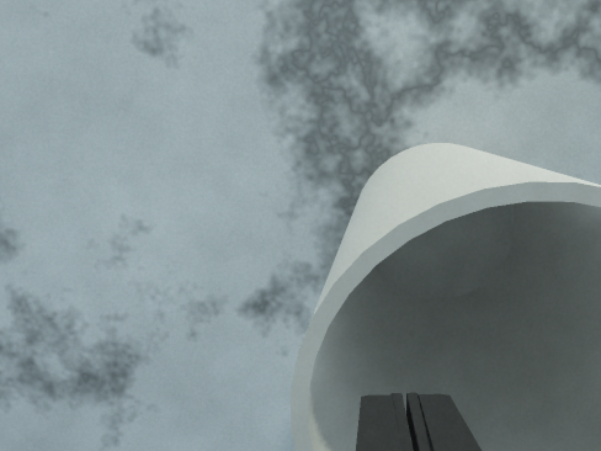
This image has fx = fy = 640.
the surface at (186, 99) z-depth ... 20.7 cm.
the surface at (367, 253) z distance from camera ... 10.0 cm.
the cup at pixel (524, 335) distance from lens ... 17.9 cm.
